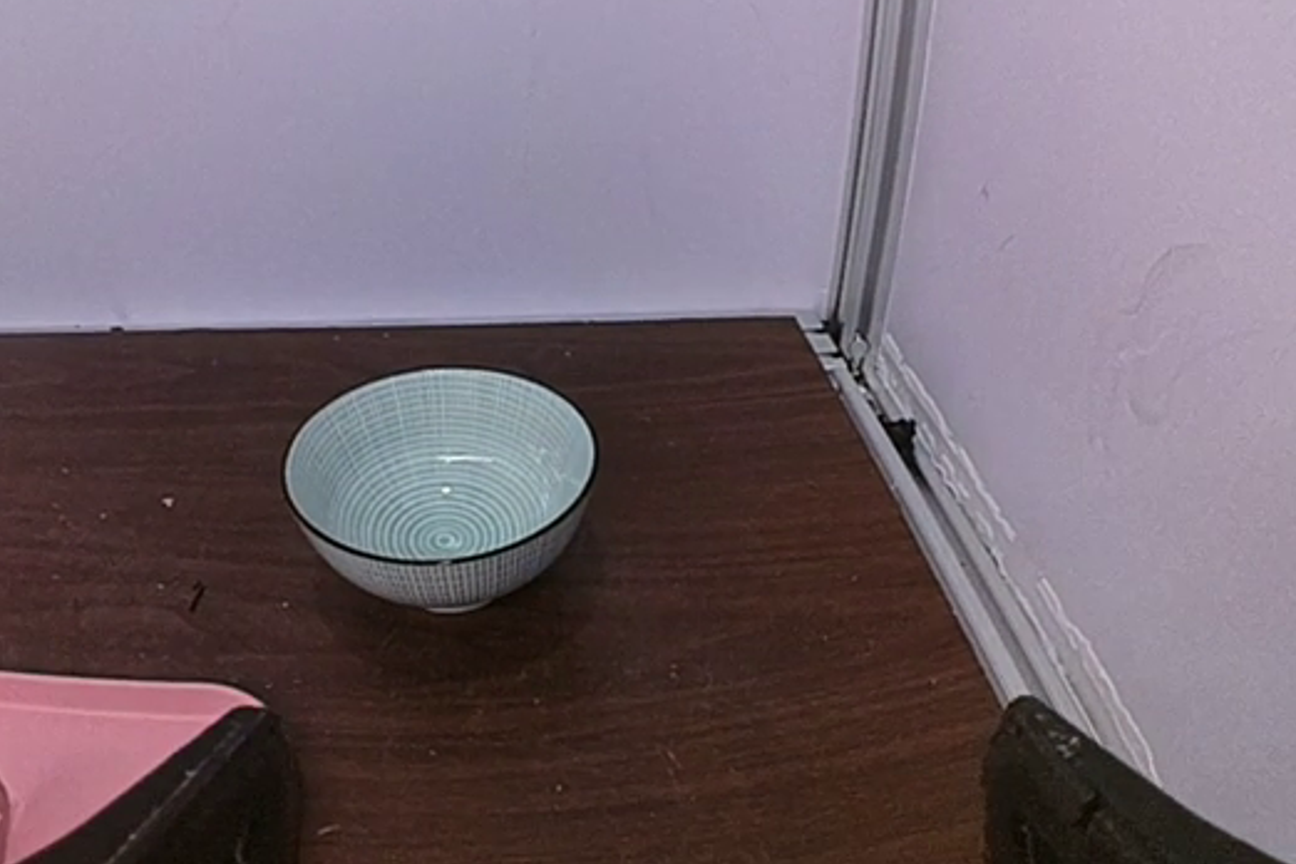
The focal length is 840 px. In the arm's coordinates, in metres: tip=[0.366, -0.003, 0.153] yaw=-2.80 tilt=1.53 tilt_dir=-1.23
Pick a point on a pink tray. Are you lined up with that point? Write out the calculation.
Pink tray: at (68, 741)
Going straight down, the gripper lands: below the picture
Error right in the picture ≈ -0.187 m
Error up in the picture ≈ 0.071 m
Picture right, in the arm's axes = (cos(yaw), sin(yaw)) = (cos(-2.80), sin(-2.80)) = (-0.942, -0.335)
Picture up, in the arm's axes = (-sin(yaw), cos(yaw)) = (0.335, -0.942)
Move = error right · picture right + error up · picture up = -0.187 · (-0.942, -0.335) + 0.071 · (0.335, -0.942) = (0.200, -0.004) m
Goal = tip + move = (0.366, -0.003) + (0.200, -0.004) = (0.566, -0.007) m
Length of the move = √(0.200² + (-0.004)²) = 0.200 m
Lined up (within 0.02 m)? 0.200 ≥ 0.02, so no
